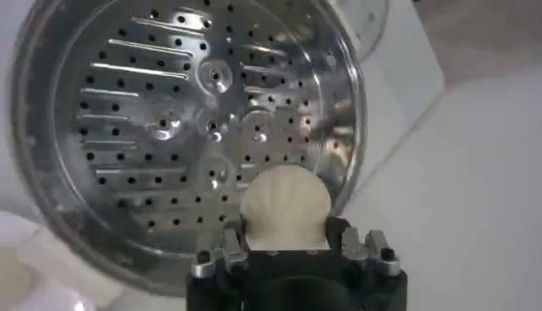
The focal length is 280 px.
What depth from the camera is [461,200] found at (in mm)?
432

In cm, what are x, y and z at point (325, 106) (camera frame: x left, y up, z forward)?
(-6.3, 6.8, 34.6)

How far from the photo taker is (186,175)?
298mm

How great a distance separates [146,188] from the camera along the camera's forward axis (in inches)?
11.13

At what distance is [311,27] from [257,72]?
0.074 m

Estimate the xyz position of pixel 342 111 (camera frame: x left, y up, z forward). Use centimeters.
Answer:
(-7.9, 5.8, 32.5)

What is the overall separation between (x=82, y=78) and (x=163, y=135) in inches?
3.28

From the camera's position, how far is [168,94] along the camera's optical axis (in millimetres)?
280

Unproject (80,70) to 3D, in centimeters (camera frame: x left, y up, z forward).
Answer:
(17.1, 7.9, 24.4)

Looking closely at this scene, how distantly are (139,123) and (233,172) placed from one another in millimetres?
109

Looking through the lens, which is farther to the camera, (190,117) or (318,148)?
(318,148)

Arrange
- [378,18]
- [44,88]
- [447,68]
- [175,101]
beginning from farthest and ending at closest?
[447,68] > [378,18] > [175,101] > [44,88]

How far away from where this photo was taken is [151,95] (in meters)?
0.273

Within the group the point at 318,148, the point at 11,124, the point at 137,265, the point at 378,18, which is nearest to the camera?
the point at 11,124

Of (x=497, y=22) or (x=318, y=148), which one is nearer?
(x=318, y=148)

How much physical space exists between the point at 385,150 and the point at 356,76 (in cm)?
34.9

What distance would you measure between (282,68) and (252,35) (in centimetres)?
4.9

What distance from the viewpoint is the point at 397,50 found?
598mm

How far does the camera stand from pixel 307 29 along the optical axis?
305mm

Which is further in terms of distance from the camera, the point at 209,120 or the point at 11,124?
the point at 209,120

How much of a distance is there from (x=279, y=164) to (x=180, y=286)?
0.171 metres

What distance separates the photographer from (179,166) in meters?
0.293

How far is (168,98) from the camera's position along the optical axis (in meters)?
0.281
